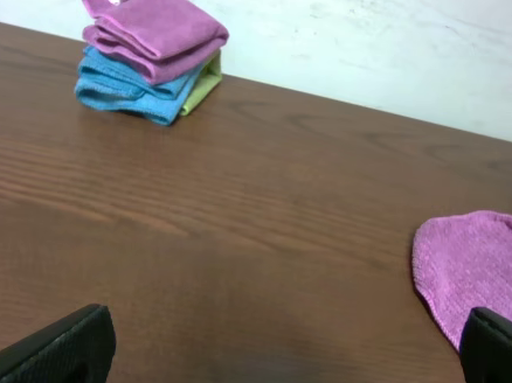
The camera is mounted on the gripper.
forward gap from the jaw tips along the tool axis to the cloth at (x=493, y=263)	24 centimeters
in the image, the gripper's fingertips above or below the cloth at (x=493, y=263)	below
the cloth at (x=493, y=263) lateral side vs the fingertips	right
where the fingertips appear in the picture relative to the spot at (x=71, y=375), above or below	above
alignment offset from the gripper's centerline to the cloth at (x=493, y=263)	right: 21 centimeters, down: 16 centimeters
